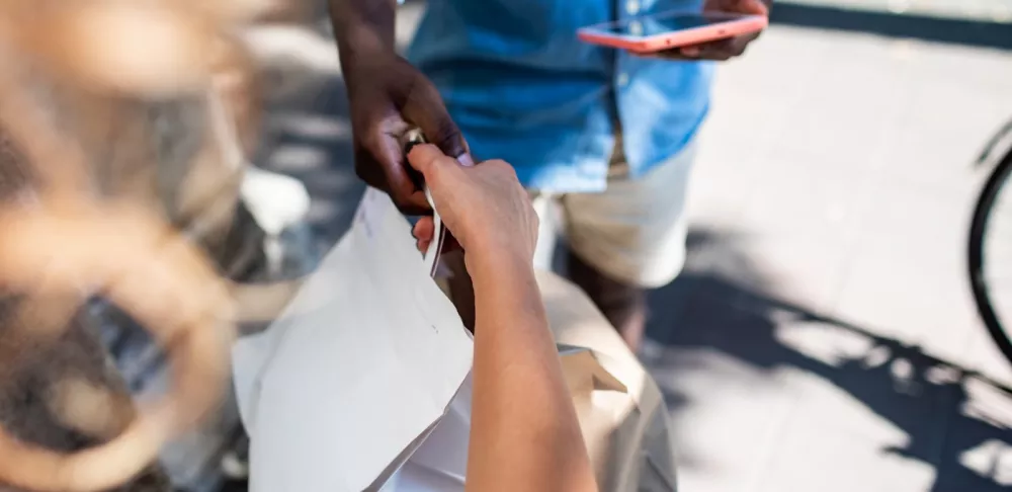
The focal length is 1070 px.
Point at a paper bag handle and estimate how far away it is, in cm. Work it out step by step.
Position in the image: (436, 220)
Edge pixels: (410, 129), (434, 276)
Size in pixels = sqrt((434 - 410)^2 + (276 - 129)^2) = 149 px
Physical size ≈ 9.2 cm
Distance from the camera = focal length * physical size / size in pixels = 1070 * 9.2 / 149 = 66.1 cm
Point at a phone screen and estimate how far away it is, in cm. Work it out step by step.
Position in the image: (663, 23)
Edge pixels: (594, 29), (736, 16)
Size in pixels = sqrt((736 - 594)^2 + (29 - 16)^2) = 143 px
Physical size ≈ 11.4 cm
Distance from the camera = focal length * physical size / size in pixels = 1070 * 11.4 / 143 = 85.3 cm
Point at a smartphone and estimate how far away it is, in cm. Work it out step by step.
Position in the image: (670, 29)
Edge pixels: (579, 37), (767, 21)
Size in pixels = sqrt((767 - 579)^2 + (37 - 21)^2) = 189 px
Physical size ≈ 14.9 cm
Distance from the camera = focal length * physical size / size in pixels = 1070 * 14.9 / 189 = 84.4 cm
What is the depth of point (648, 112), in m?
0.908
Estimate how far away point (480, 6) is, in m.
0.838
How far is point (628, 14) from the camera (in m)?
0.855
